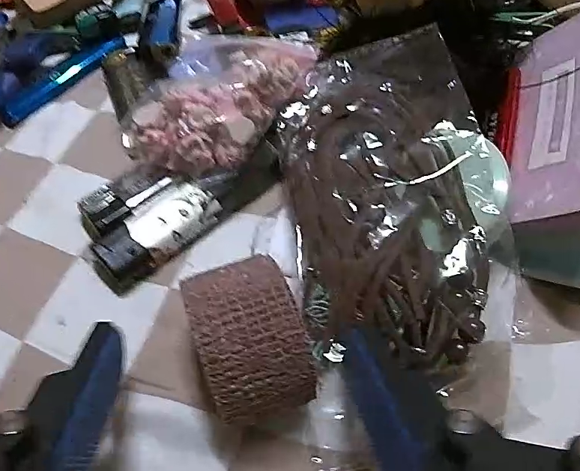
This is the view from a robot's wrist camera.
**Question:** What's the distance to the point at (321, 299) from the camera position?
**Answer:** 13.7 cm

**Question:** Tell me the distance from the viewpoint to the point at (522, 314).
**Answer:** 14.3 cm

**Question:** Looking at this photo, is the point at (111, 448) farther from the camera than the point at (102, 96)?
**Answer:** No

